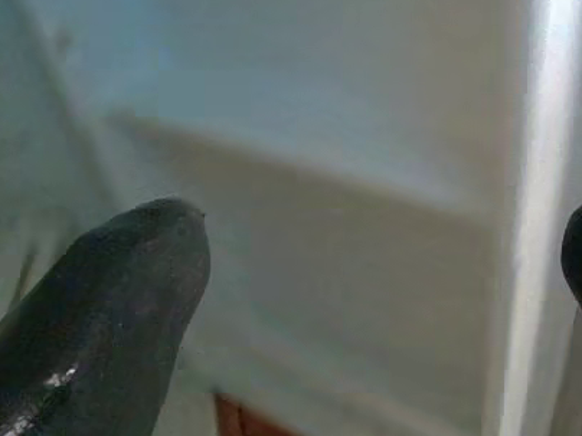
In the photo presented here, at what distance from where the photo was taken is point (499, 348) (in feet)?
1.009

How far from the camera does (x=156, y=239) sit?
0.276 ft

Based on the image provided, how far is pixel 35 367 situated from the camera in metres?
0.062

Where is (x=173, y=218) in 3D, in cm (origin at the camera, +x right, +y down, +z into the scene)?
(-1.8, 0.0, 9.2)

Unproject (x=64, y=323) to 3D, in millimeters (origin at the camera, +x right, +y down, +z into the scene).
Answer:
(-24, 11, 67)

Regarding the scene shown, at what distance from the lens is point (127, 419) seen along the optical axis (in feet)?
0.249

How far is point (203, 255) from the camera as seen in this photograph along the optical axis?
0.108m

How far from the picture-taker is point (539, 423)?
1.347ft

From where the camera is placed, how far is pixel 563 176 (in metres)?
0.263

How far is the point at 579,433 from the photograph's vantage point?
40.8 cm

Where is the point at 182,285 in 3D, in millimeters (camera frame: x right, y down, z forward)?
(-17, 11, 96)

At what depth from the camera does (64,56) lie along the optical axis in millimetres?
433
